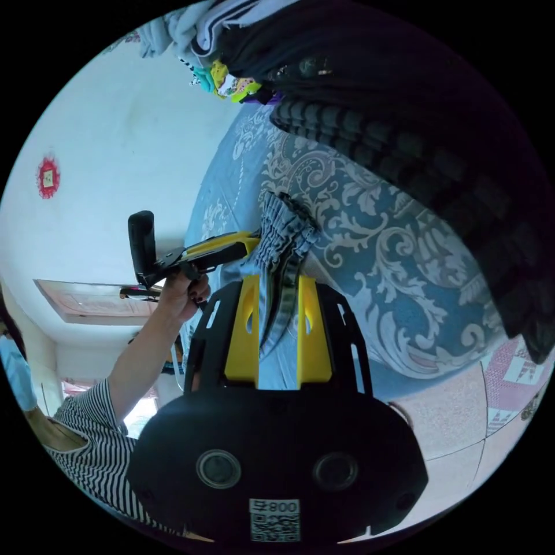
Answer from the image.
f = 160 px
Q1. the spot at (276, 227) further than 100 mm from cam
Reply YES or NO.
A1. YES

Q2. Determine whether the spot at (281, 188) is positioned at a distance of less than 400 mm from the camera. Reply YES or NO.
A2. YES

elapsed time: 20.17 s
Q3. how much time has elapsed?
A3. 20.17 s

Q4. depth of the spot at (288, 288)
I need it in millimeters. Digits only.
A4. 213

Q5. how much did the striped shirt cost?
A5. i can't tell its price from a photo.

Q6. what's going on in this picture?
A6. a fisheye view of a room where a person in a striped top is using black and yellow grippers to handle a piece of fabric over a patterned bed.

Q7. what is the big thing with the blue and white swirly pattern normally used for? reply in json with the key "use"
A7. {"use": "sleeping or resting on"}

